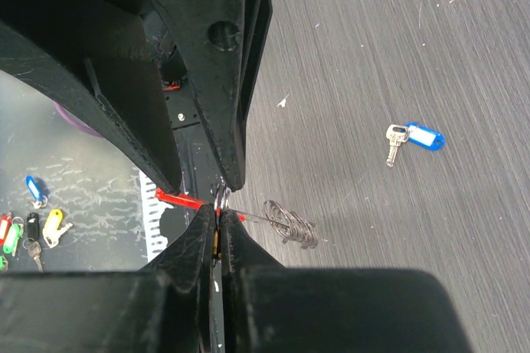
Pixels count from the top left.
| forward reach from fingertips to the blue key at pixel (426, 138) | 20.0 centimeters |
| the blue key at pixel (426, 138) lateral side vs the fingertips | right |
